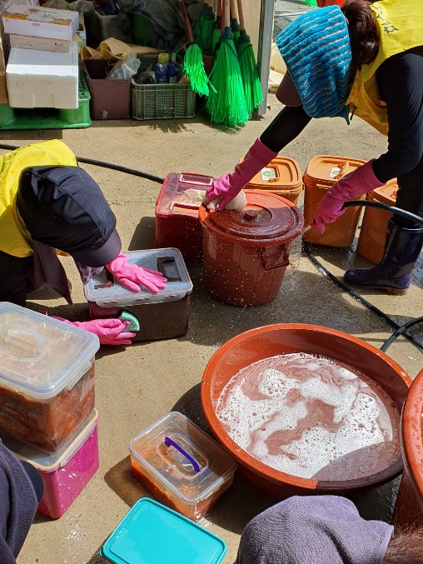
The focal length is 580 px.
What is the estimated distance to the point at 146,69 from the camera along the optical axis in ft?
15.5

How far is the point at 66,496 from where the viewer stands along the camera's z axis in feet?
6.00

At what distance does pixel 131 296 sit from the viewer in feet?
7.69

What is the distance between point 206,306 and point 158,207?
55 centimetres

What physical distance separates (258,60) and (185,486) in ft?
12.2

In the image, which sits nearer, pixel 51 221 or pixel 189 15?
pixel 51 221

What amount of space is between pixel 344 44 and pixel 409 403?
1266mm

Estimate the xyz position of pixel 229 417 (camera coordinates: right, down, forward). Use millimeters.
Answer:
(67, 510, 2158)

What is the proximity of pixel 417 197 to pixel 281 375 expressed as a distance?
1101 mm

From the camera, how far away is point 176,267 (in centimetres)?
253

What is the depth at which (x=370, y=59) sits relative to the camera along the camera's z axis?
6.97 ft

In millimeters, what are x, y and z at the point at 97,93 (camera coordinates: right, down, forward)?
(-878, -1436, 4475)

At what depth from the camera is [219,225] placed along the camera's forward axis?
2578 mm

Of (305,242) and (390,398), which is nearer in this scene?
(390,398)

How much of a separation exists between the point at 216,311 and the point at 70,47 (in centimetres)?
252

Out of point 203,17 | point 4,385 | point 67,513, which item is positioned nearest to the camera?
point 4,385

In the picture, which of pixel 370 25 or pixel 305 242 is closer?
pixel 370 25

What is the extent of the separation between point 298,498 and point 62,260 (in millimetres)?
2239

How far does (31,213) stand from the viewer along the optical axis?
79.9 inches

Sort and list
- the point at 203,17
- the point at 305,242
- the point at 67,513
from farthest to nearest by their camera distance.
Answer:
the point at 203,17 → the point at 305,242 → the point at 67,513

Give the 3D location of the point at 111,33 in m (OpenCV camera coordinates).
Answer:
(-0.90, -2.22, 5.28)

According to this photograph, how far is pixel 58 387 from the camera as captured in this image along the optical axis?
154cm

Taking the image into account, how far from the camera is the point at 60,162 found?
2.30 m
